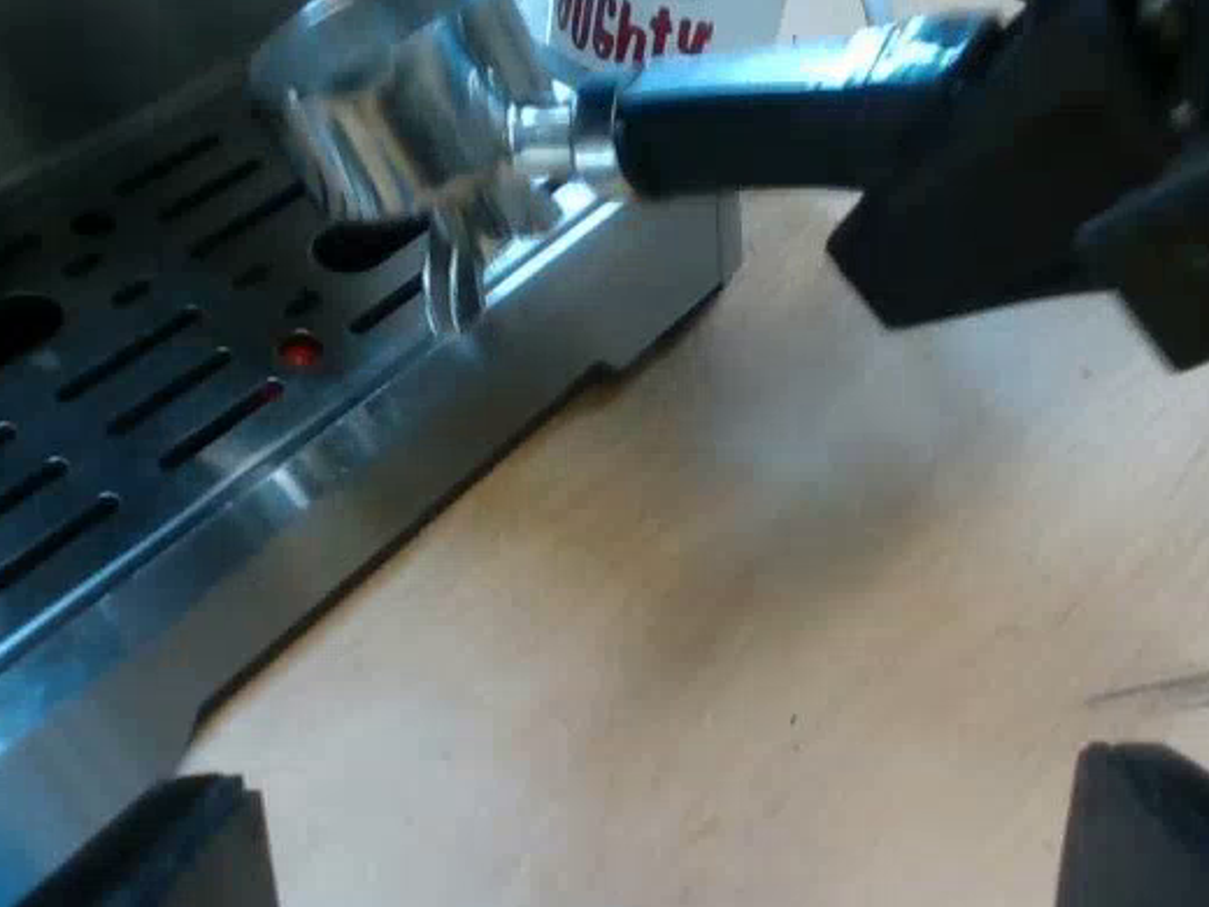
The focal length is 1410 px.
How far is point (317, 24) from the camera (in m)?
0.27
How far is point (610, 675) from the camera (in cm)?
36.0
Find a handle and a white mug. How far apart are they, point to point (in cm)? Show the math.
Handle: pixel (819, 112), depth ≈ 23.9 cm
White mug: pixel (621, 12), depth ≈ 46.3 cm
Gap in the image plane ≈ 10.8 cm
Depth gap = 46.3 - 23.9 = 22.4 cm
Distance = √(gap in the image plane² + depth gap²) = √(10.8² + 22.4²) = 24.9 cm
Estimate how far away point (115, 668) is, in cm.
28.2
